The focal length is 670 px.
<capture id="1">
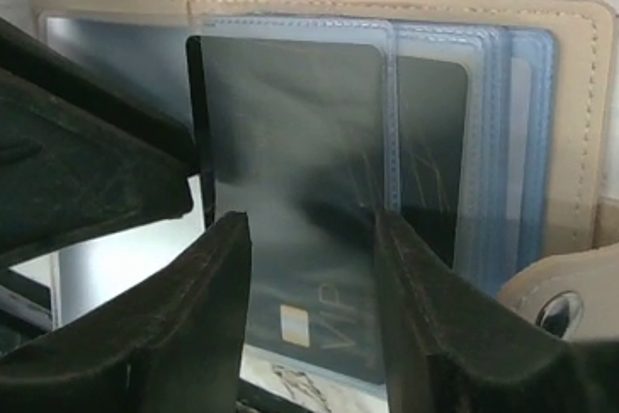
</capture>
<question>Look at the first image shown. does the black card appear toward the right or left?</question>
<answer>right</answer>
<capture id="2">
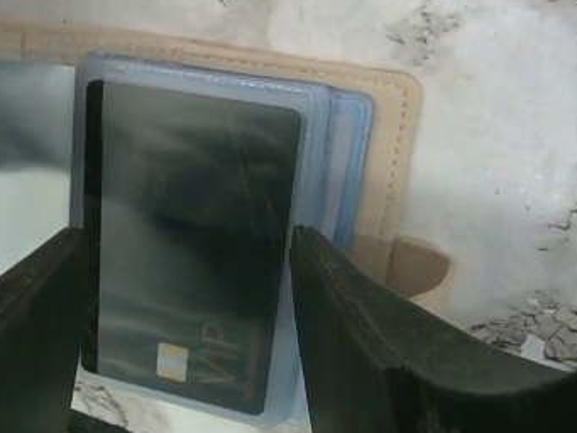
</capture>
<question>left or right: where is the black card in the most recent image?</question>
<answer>left</answer>
